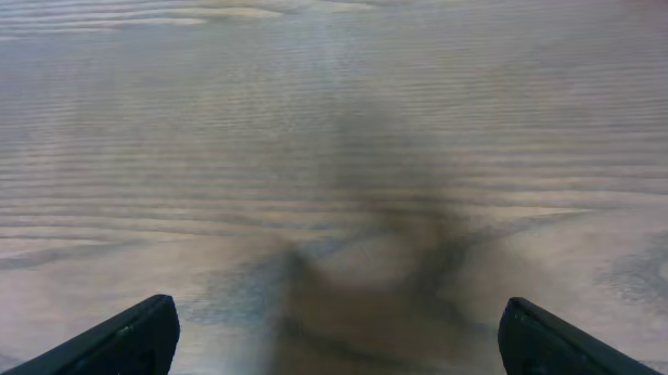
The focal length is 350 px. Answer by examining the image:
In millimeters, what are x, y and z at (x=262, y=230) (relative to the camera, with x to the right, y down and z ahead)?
(-40, 24, 196)

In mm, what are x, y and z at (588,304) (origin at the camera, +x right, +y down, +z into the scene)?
(122, 56, 167)

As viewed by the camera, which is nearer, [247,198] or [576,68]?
[247,198]

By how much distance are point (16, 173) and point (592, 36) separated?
398mm

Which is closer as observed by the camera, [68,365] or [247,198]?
[68,365]

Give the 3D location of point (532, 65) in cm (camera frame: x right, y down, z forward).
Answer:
(13.4, -8.2, 23.6)

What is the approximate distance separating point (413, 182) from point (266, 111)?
4.21 inches

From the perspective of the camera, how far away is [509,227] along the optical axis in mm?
187

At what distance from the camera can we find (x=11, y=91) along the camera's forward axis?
25.9 centimetres

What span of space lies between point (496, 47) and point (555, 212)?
126 mm

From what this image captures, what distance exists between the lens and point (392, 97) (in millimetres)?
232

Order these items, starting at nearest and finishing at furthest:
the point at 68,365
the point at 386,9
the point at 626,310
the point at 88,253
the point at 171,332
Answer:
the point at 68,365, the point at 171,332, the point at 626,310, the point at 88,253, the point at 386,9

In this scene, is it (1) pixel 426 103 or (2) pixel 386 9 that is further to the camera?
(2) pixel 386 9

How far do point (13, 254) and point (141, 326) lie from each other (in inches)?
7.28

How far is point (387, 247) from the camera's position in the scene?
187 millimetres

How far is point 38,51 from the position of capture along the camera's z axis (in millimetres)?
277

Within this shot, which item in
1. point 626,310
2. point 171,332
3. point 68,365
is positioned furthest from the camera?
point 626,310

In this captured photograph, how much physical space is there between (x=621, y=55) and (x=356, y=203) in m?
0.208

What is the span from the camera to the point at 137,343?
78 millimetres

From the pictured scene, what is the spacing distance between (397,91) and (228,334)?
176 mm

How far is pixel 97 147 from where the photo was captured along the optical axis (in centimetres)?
23.0

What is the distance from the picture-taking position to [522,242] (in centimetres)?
18.3

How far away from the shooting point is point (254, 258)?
18.9 cm
